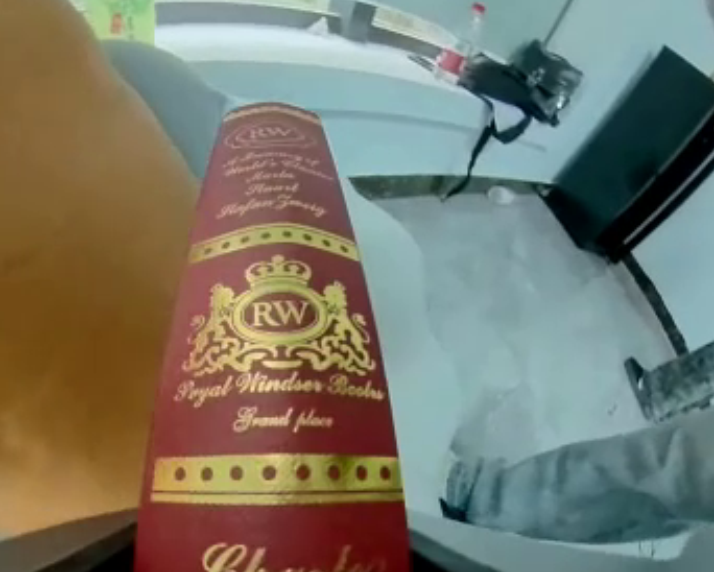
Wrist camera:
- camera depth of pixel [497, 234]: 122.1 centimeters
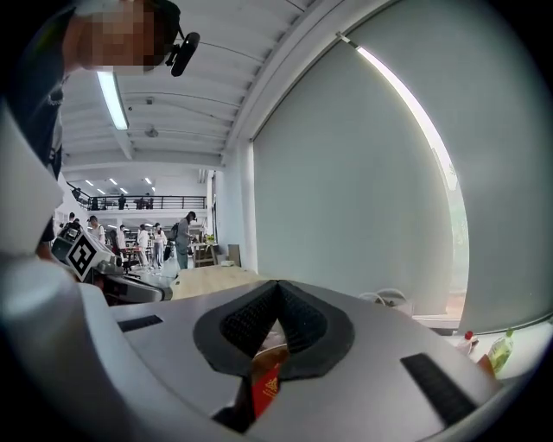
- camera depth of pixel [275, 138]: 135.4 centimeters
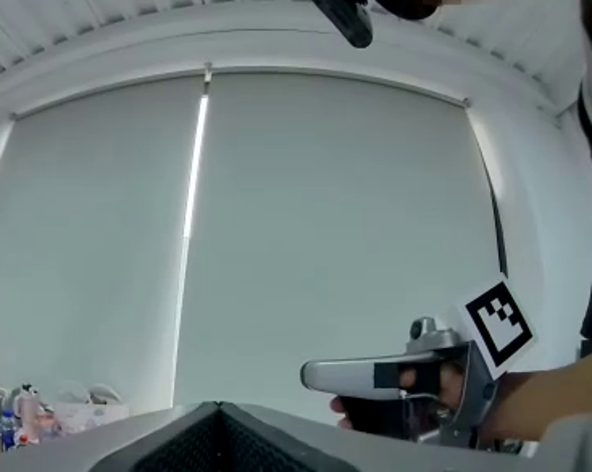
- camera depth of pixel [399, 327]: 105.8 centimeters
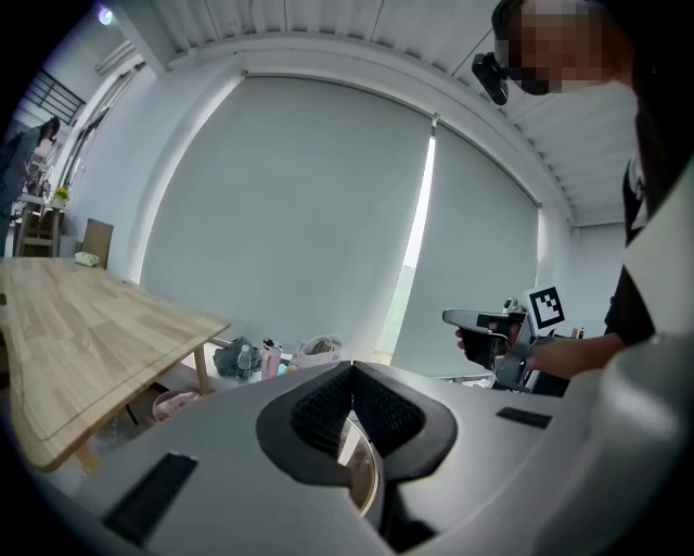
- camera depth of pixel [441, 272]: 103.4 centimeters
